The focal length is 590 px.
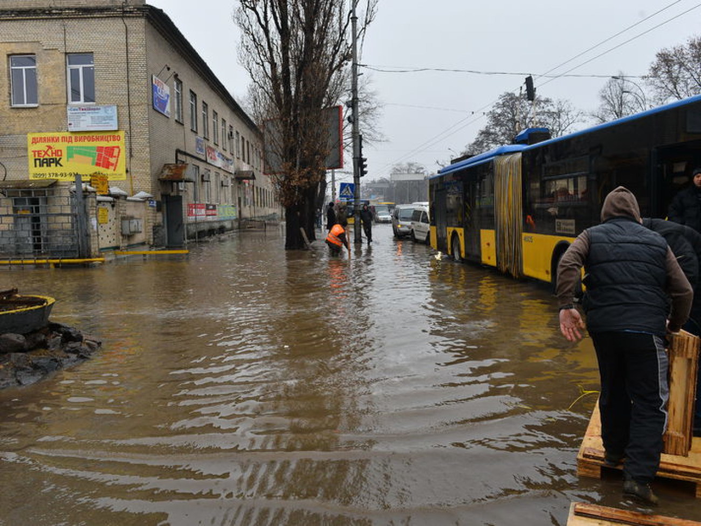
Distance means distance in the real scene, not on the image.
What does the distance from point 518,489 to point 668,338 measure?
127 centimetres

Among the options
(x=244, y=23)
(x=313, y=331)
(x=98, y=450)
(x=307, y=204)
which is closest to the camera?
(x=98, y=450)

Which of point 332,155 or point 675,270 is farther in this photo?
point 332,155

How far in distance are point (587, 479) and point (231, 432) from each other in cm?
244

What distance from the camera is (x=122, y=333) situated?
26.1ft

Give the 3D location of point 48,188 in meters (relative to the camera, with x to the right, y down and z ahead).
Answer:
(-10.29, -2.56, 20.09)

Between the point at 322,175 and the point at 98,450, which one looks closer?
the point at 98,450

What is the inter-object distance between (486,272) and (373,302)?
5.50 meters

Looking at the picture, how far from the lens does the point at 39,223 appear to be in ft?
56.5

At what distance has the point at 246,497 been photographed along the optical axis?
133 inches

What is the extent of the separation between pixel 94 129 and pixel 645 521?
23.5 m

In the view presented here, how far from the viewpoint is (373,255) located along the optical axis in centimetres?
2081

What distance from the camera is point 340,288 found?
476 inches

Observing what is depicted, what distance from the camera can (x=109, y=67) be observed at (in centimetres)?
2256

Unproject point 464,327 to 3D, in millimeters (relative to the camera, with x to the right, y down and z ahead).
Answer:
(1548, 871, 7992)

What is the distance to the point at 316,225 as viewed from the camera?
55.4 metres

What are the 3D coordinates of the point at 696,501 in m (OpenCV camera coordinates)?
(1.93, 1.33, 3.28)

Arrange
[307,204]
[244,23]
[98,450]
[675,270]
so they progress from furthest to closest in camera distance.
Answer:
[307,204] → [244,23] → [98,450] → [675,270]

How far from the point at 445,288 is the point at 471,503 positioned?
8790 mm

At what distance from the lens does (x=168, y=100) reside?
25.2 m

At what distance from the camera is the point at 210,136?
34.9 metres

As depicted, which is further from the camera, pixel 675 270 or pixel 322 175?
pixel 322 175

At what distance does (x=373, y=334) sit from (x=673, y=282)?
178 inches
